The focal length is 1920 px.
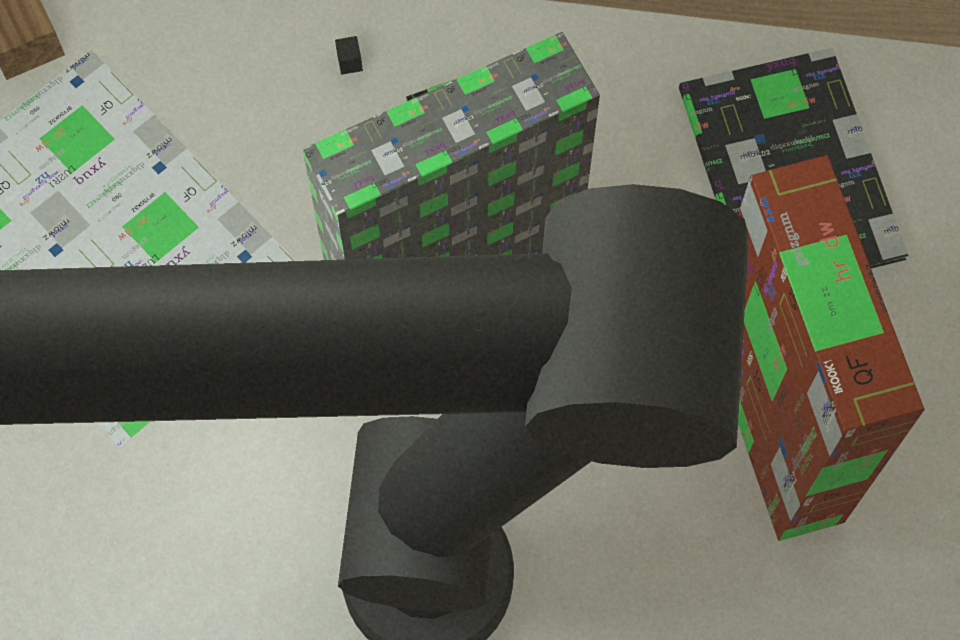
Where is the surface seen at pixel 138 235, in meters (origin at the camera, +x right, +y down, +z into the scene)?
(-0.286, -0.071, 1.605)

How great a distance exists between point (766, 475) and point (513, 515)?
38.9 cm

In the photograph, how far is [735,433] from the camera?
0.917 metres

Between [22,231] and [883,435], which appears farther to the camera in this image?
[22,231]

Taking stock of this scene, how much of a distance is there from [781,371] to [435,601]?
0.294m

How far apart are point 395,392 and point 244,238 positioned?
0.705 metres

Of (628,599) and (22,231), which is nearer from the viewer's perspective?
(628,599)

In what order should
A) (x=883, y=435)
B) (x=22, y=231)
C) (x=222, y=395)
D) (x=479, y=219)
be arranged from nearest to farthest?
(x=222, y=395), (x=883, y=435), (x=479, y=219), (x=22, y=231)

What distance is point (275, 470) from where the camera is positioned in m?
1.534

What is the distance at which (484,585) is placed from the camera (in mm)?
1293

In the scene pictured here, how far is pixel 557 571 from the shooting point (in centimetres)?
150.5

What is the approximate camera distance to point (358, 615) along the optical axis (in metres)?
1.457

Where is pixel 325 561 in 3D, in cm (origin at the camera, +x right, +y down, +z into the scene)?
(-12.1, 19.0, 150.8)

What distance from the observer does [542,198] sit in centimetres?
143.7

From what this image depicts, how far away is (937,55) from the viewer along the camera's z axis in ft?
5.469

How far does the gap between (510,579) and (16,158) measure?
559mm

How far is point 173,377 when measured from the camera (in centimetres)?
92.7
